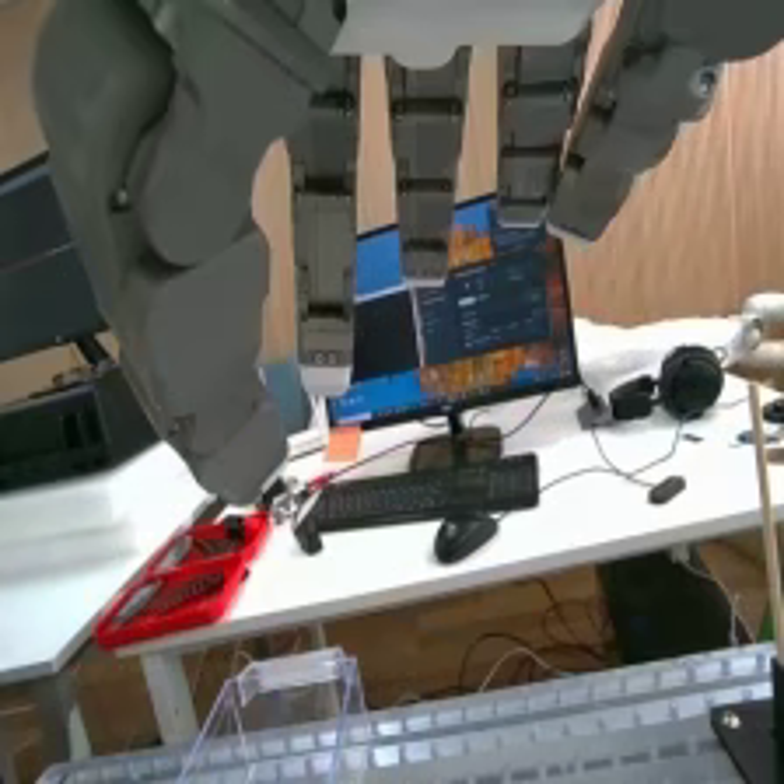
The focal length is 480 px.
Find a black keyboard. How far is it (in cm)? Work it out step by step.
Position in the image: (509, 484)
Edge pixels: (314, 507), (537, 480)
Apparent size = sqrt((537 - 314)^2 + (507 - 480)^2) = 225 px
True size: about 42.4 cm
Depth = focal length * true size / apparent size = 480 * 42.4 / 225 = 90.5 cm
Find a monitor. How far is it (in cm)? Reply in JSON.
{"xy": [47, 299], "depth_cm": 115.0}
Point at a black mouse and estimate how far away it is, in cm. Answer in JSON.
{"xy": [460, 537], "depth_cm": 69.6}
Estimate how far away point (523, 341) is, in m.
0.97
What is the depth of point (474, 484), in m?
0.86
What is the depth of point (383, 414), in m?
1.05
